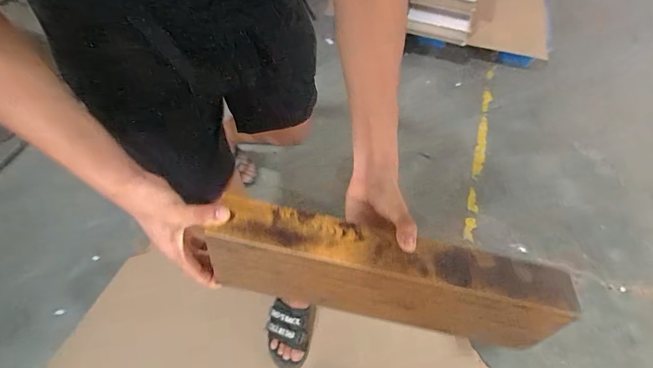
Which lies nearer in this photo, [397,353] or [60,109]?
[60,109]

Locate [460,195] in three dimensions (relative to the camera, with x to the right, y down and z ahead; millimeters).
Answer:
(553, 50, 1432)

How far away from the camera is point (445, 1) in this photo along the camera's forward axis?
1.701 meters

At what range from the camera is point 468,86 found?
179.6 centimetres

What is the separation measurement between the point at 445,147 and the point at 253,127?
1.170 metres

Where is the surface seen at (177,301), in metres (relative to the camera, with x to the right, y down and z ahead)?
(-0.522, 0.414, 1.222)

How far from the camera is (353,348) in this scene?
1.104 m

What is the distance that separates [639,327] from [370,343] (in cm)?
97.9

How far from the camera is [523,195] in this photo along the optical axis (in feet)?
4.566

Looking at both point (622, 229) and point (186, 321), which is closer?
point (186, 321)

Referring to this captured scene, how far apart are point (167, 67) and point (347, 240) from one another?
35.9cm

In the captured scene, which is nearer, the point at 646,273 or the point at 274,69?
the point at 274,69

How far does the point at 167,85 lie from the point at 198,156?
10.8 centimetres

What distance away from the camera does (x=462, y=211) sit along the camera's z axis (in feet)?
4.554

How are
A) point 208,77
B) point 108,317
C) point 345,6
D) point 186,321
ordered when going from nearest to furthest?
1. point 345,6
2. point 208,77
3. point 108,317
4. point 186,321

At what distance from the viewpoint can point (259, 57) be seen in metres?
0.633

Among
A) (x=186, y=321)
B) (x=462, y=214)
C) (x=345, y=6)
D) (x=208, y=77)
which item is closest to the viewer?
(x=345, y=6)

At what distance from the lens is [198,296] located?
128.5cm

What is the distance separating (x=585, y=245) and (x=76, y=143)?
174.6cm

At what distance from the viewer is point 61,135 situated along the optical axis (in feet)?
1.268

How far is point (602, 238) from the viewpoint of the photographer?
144.2cm

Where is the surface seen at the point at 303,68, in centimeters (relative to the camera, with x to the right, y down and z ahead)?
(-4.5, -22.9, 71.4)

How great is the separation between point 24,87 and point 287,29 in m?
0.411
